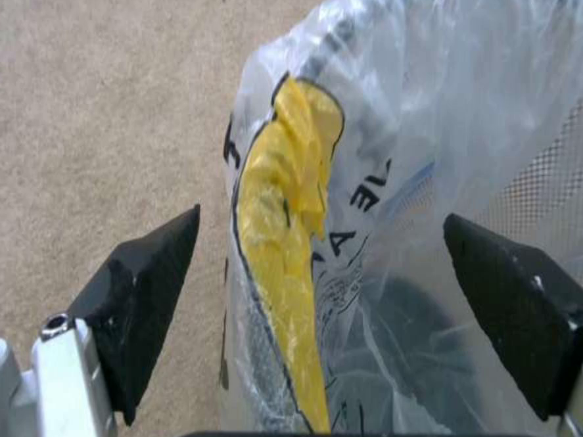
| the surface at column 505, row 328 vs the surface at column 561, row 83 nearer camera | The surface at column 505, row 328. |
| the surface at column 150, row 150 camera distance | 42.7 cm. |
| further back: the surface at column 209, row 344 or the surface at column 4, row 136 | The surface at column 4, row 136. |
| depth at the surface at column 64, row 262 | 36.5 cm. |
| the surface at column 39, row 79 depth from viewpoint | 47.1 cm. |
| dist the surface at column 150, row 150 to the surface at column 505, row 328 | 42.9 cm. |
